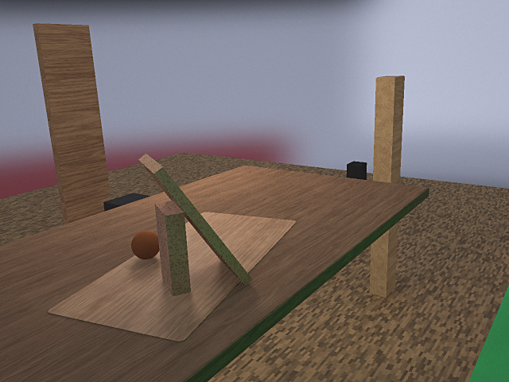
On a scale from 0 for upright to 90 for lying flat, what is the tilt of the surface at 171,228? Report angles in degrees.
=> 0°
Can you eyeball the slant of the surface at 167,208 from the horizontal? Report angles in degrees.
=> 0°
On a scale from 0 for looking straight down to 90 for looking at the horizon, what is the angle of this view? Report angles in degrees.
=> 74°
